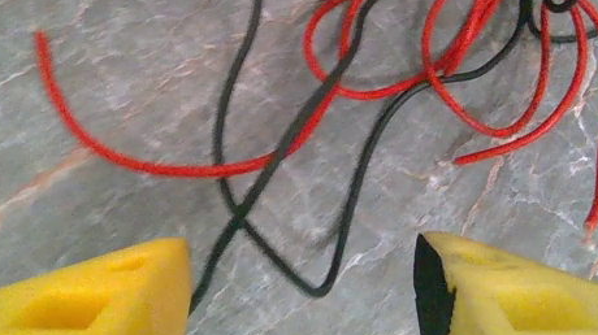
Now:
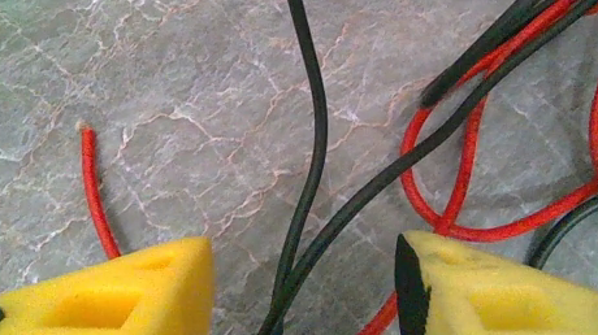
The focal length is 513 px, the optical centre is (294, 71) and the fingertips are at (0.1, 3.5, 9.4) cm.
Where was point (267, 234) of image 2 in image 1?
[196, 90]
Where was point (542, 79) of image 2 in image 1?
[395, 7]
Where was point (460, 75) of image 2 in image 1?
out of view
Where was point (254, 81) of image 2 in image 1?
out of view
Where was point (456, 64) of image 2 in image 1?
out of view
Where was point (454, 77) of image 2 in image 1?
out of view
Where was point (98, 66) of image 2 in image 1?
out of view
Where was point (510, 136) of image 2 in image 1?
[371, 41]
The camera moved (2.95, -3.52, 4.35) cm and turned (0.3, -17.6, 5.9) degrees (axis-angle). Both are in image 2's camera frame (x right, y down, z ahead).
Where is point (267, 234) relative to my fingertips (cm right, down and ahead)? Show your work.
Same point in image 1: (196, 90)
Lens distortion: small
Without the rotation = (196, 90) rotated by (-0.3, 17.6, -5.9) degrees = (357, 94)
Disparity in y = 94 - 234 = -140 px
Pixels from centre = 94 - 71 = 23 px
Depth = (focal length * move down - pixels from centre * move ahead) / disparity = (513 * (-3.52) - 23 * 4.35) / (-140) = (-1805.76 - 100.05) / (-140) = -1905.81 / (-140) = 13.6 cm
Right of the camera = (x - centre x) * depth / focal length = (267 - 294) * 13.6 / 513 = -0.7 cm
Down from the camera = (y - centre y) * depth / focal length = (234 - 71) * 13.6 / 513 = 4.3 cm
Offset = (right, down, depth) - fingertips = (-0.7, 4.3, 13.6) - (0.1, 3.5, 9.4) = (-0.8, 0.8, 4.2) cm
Is that point where the fingertips would close? no
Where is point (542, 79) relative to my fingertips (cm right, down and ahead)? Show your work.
Same point in image 1: (395, 7)
Lens distortion: small
Without the rotation = (395, 7) rotated by (-0.3, 17.6, -5.9) degrees = (567, -18)
Disparity in y = -18 - 79 = -97 px
Pixels from centre = -18 - 71 = -89 px
Depth = (focal length * move down - pixels from centre * move ahead) / disparity = (513 * (-3.52) - (-89) * 4.35) / (-97) = (-1805.76 - (-387.15)) / (-97) = -1418.61 / (-97) = 14.6 cm
Right of the camera = (x - centre x) * depth / focal length = (542 - 294) * 14.6 / 513 = 7.1 cm
Down from the camera = (y - centre y) * depth / focal length = (79 - 71) * 14.6 / 513 = 0.2 cm
Offset = (right, down, depth) - fingertips = (7.1, 0.2, 14.6) - (0.1, 3.5, 9.4) = (7.0, -3.3, 5.2) cm
Is that point where the fingertips would close? no
